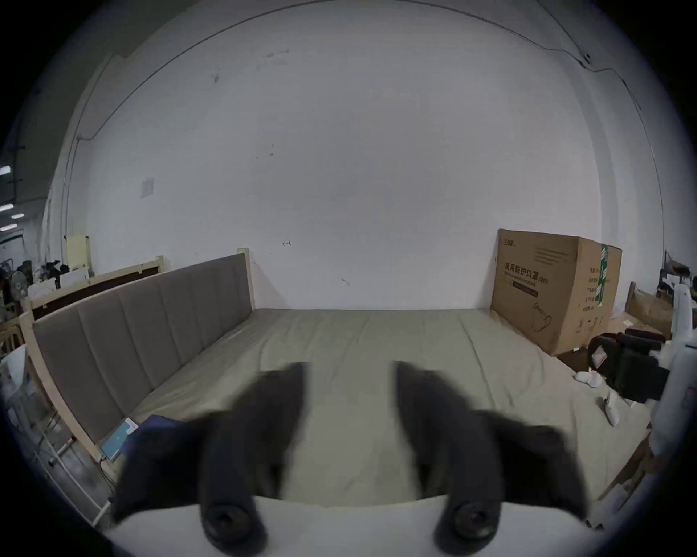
### please estimate depth for pixel column 380, row 337
A) 85.7 centimetres B) 40.9 centimetres
A) 85.7 centimetres

### Can you see whether pixel column 186, row 165 or pixel column 230, row 354 is farther from the camera?
A) pixel column 230, row 354 B) pixel column 186, row 165
B) pixel column 186, row 165

### Compute the depth of pixel column 492, row 388 in camera coordinates.
A) 22.6 centimetres B) 98.9 centimetres C) 47.3 centimetres D) 206.9 centimetres
C) 47.3 centimetres

### Measure how much further back pixel column 434, row 207 is relative to pixel column 284, row 365.
A) 3.4 centimetres B) 16.2 centimetres C) 7.4 centimetres D) 35.4 centimetres
D) 35.4 centimetres

### Checking: how far is pixel column 447, row 254 from my camera right now?
A) 68.3 centimetres B) 106.4 centimetres
B) 106.4 centimetres

### Measure pixel column 492, row 388 to pixel column 284, row 365, straight line.
A) 126.0 centimetres B) 68.8 centimetres C) 37.6 centimetres D) 20.5 centimetres
B) 68.8 centimetres

